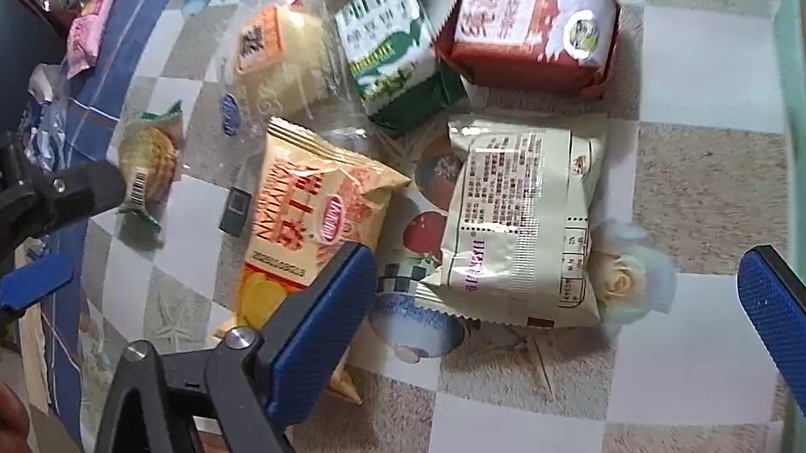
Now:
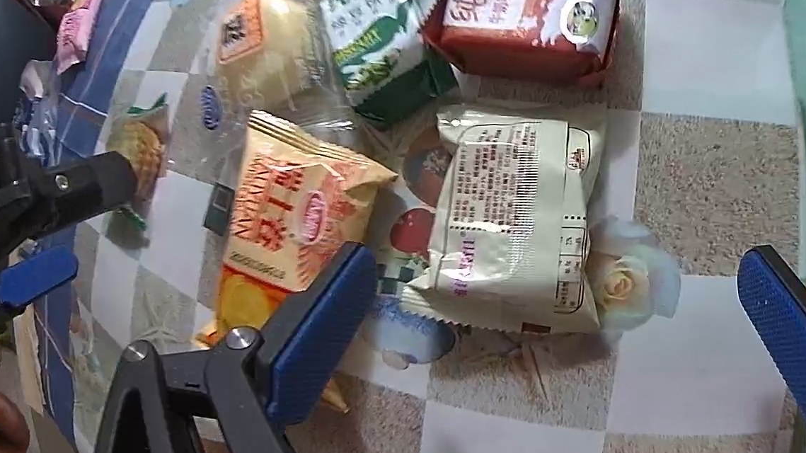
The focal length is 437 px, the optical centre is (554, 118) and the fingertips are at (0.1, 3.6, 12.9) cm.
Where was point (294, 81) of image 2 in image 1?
[311, 91]
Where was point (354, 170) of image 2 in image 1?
[370, 175]
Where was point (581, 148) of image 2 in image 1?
[583, 155]
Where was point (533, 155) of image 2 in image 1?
[538, 161]
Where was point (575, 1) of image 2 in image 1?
[577, 18]
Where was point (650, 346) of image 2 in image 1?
[648, 340]
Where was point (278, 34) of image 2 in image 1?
[295, 46]
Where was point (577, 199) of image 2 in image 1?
[579, 203]
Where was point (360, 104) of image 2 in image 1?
[375, 113]
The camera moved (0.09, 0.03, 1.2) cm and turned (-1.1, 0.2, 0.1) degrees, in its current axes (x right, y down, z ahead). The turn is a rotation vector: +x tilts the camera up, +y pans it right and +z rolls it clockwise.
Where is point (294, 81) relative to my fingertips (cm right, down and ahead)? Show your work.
Match in image 1: (311, 91)
Lens distortion: too large to triangulate
Depth ≈ 15.8 cm
Right of the camera ≈ -10.8 cm
Down from the camera ≈ -1.5 cm
From the fingertips = (right, down, depth) − fingertips = (-10.8, -1.5, 15.8) − (0.1, 3.6, 12.9) = (-10.9, -5.1, 2.9) cm
Between the fingers? no
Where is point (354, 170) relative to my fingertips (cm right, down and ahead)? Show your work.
Match in image 1: (370, 175)
Lens distortion: too large to triangulate
Depth ≈ 14.6 cm
Right of the camera ≈ -7.2 cm
Down from the camera ≈ 1.9 cm
From the fingertips = (right, down, depth) − fingertips = (-7.2, 1.9, 14.6) − (0.1, 3.6, 12.9) = (-7.3, -1.7, 1.7) cm
Between the fingers? no
